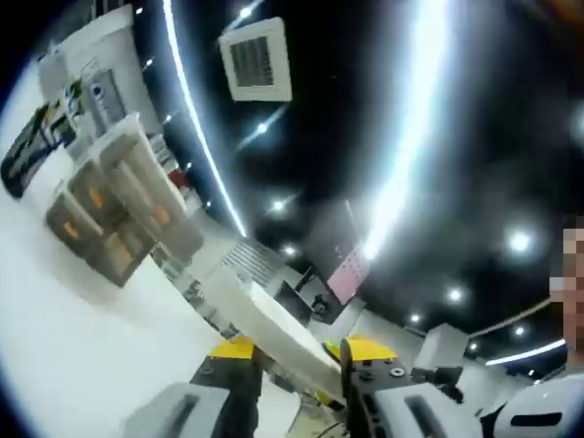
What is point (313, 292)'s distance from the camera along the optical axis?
16.247 ft

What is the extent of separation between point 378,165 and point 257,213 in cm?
302.7

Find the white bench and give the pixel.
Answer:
(42, 325)

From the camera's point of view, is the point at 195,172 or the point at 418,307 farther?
the point at 195,172

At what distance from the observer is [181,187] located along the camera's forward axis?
5.026 m

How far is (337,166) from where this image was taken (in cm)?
260.0

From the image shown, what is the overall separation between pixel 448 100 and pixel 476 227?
4.966ft

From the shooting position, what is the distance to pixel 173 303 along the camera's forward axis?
474 mm

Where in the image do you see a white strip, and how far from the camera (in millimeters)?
[269, 325], 92 millimeters

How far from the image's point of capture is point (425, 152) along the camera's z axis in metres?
1.745

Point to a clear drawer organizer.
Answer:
(111, 211)

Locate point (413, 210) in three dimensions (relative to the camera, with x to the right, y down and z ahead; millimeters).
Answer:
(1507, -135, 2275)

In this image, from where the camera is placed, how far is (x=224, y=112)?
2999 mm

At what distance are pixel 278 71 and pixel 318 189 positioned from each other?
1845mm

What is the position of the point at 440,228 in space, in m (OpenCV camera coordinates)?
(1.867, 0.074, 2.145)

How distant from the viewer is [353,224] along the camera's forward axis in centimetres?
106.6

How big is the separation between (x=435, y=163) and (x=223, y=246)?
17.079 ft

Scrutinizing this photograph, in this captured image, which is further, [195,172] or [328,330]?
[195,172]

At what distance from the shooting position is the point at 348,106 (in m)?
1.944

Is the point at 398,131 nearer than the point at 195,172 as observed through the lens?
Yes
